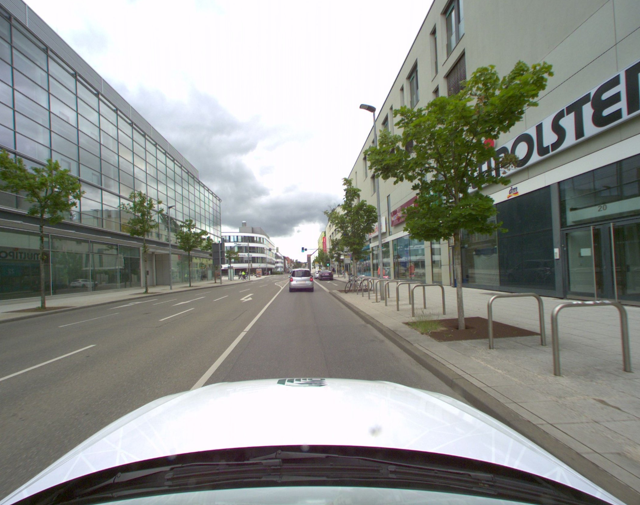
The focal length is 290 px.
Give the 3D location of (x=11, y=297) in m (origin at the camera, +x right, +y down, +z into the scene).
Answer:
(-17.68, 2.51, 15.26)

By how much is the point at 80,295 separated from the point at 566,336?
26698 millimetres

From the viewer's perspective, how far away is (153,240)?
31.7 m

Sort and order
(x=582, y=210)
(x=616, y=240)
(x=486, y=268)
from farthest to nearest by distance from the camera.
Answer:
(x=486, y=268), (x=616, y=240), (x=582, y=210)

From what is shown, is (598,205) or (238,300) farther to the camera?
(238,300)

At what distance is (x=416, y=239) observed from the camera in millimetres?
6539

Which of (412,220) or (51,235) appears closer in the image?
(412,220)

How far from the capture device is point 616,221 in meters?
8.39

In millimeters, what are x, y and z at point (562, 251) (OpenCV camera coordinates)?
(7602, -1, 9947)

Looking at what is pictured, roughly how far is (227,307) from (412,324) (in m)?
7.94

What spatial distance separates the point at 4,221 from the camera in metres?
13.6

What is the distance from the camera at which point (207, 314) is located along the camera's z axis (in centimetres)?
1016

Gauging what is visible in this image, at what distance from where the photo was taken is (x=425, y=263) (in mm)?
20224

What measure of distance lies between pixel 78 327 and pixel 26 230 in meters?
13.0

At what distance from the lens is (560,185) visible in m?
10.1

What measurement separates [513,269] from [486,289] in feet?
5.57

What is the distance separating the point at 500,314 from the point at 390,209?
2041 cm

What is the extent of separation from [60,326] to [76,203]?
25.0 ft

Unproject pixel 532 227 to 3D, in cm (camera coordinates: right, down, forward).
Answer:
(752, -86, 1119)

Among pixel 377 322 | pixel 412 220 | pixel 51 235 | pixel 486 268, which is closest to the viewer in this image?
pixel 412 220

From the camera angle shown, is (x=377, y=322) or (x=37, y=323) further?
(x=37, y=323)

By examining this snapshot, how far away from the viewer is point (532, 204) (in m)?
11.2

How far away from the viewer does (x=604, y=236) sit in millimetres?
10665
